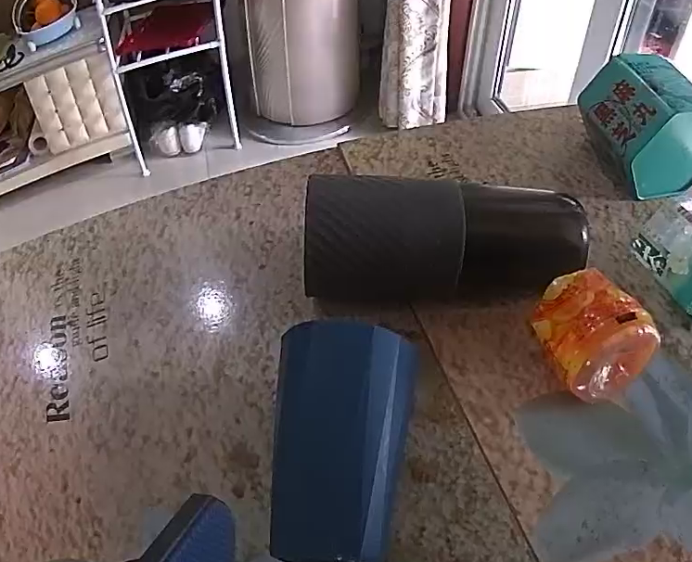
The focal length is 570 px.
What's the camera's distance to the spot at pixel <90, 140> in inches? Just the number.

64.6

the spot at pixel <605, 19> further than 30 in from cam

Yep

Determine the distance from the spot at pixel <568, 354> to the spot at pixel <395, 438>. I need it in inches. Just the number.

4.2

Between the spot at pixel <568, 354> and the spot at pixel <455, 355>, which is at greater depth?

spot at pixel <455, 355>

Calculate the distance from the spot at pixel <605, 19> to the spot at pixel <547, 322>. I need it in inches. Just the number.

36.3

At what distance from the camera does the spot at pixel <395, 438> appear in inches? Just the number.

10.6

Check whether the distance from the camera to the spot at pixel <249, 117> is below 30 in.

Nope

